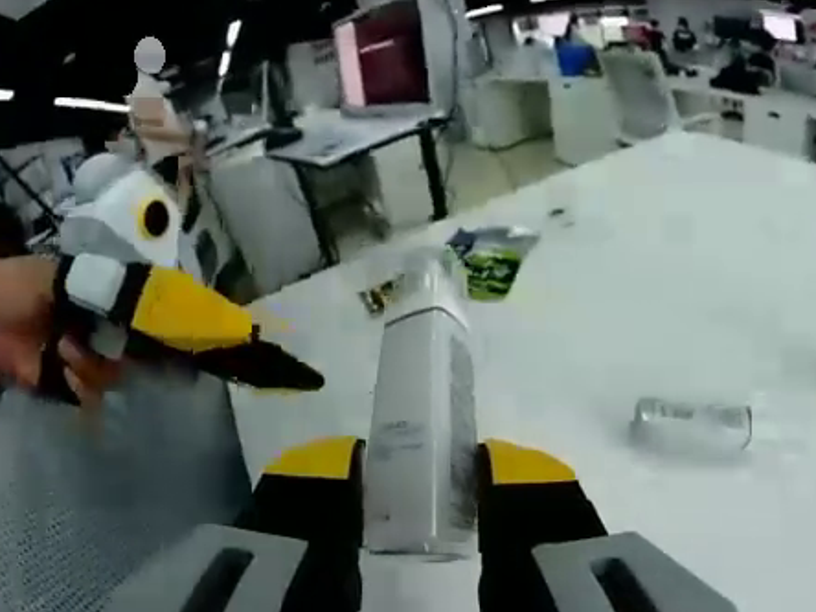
[request] To help someone find the small jar at <693, 425>, should I tell them to look left of the bottle at <423, 410> in the image? Format: JSON
[reply] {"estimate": "no"}
[request] If the rule is 'grab the small jar at <693, 425> unless it is farther from the camera than the bottle at <423, 410>', should the small jar at <693, 425> be grabbed? Format: JSON
[reply] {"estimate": "no"}
[request] If you reflected this image in a mirror held along its bottom edge, would the reflection show the bottle at <423, 410> to the right or left of the small jar at <693, 425>? Format: JSON
[reply] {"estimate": "left"}
